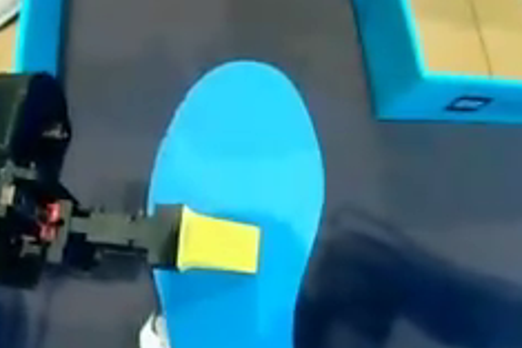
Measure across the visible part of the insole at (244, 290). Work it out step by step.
Actual size ≈ 6.8 cm
Opposite edges: (156, 290), (298, 290)
Apparent size = 298 - 156 = 142 px
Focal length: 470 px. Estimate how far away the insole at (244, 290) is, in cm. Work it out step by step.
Depth = focal length × actual size / apparent size = 470 × 6.8 / 142 = 22.5 cm
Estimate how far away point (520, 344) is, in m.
0.552
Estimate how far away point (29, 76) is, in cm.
21.2
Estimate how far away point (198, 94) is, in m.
0.255
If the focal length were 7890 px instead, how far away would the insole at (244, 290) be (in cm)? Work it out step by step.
Depth = focal length × actual size / apparent size = 7890 × 6.8 / 142 = 377.8 cm
